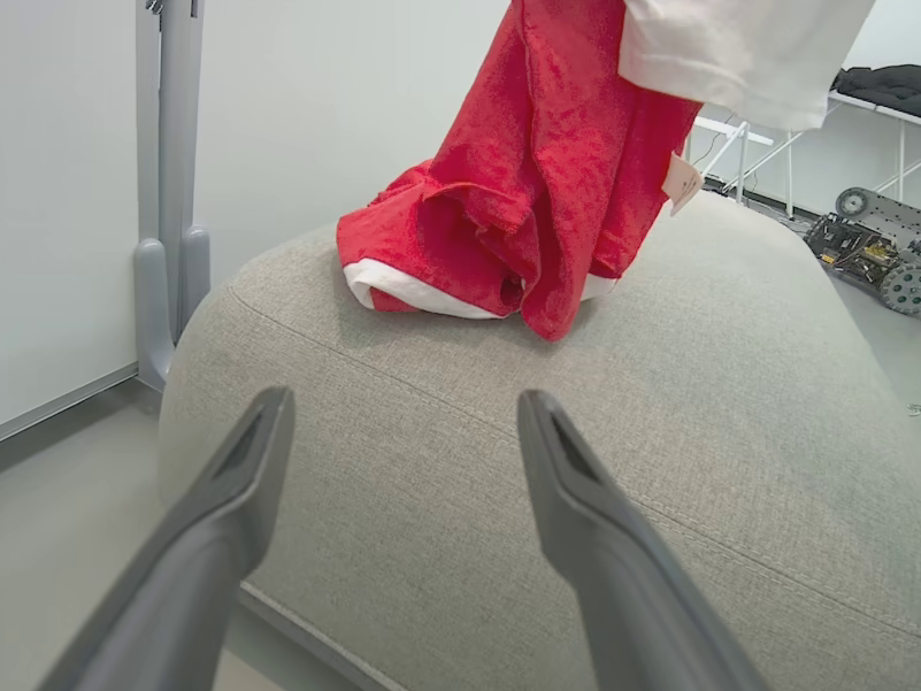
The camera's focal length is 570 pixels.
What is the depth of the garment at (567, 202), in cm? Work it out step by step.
Actual size ≈ 13.2 cm
Edge pixels: (456, 121), (636, 252)
Size in the image = sqrt((636 - 456)^2 + (252 - 121)^2) = 223 px
Distance = focal length * actual size / size in the image = 570 * 13.2 / 223 = 33.7 cm
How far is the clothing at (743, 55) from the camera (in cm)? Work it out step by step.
Actual size ≈ 10.9 cm
Edge pixels: (620, 55), (845, 55)
Size in the image = 845 - 620 = 225 px
Distance = focal length * actual size / size in the image = 570 * 10.9 / 225 = 27.6 cm
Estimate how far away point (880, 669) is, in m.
0.27
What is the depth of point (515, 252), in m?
0.33
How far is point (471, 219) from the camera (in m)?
0.33
